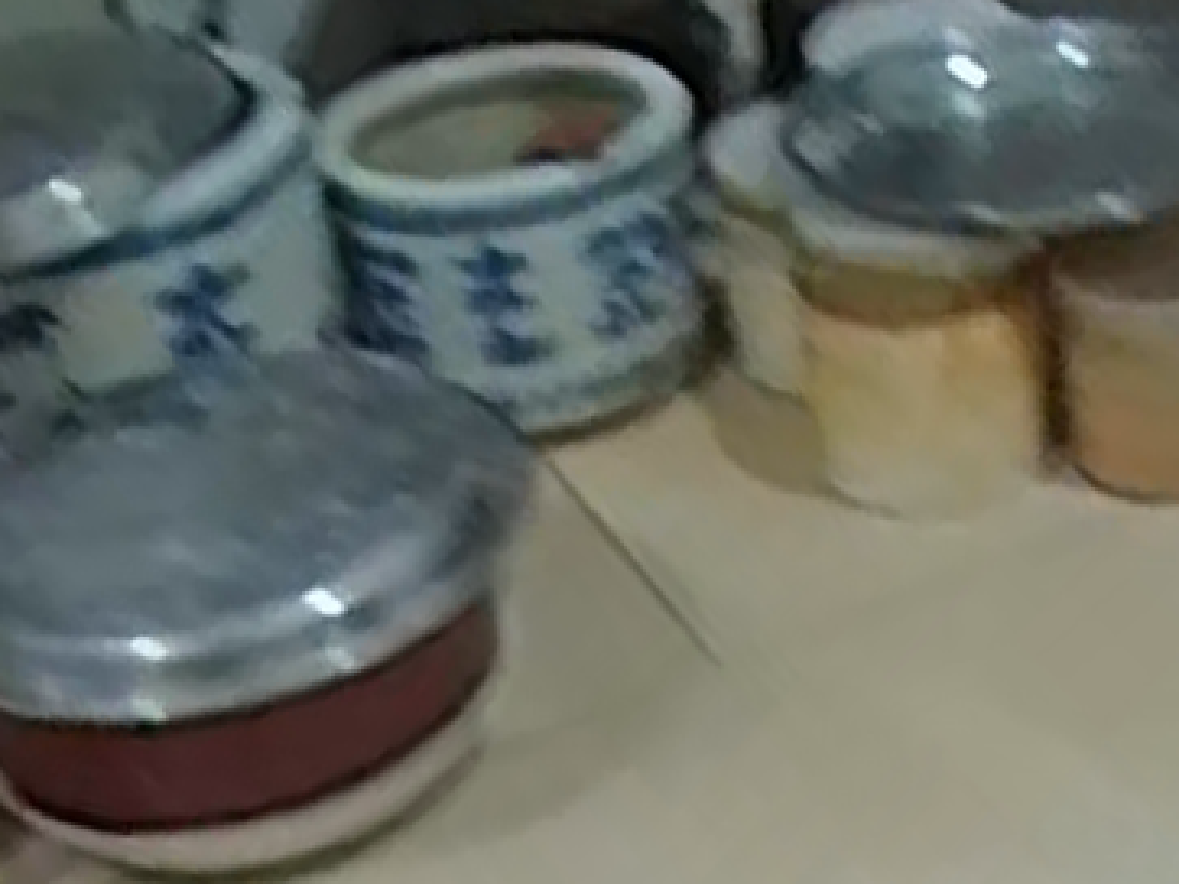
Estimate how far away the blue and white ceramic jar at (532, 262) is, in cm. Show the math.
Edge pixels: (534, 41), (537, 438)
Real span: about 17.2 cm
Span in the image = sqrt((537 - 534)^2 + (438 - 41)^2) = 397 px
Focal length: about 2510 px
Distance = focal length * real span / span in the image = 2510 * 17.2 / 397 = 108.7 cm
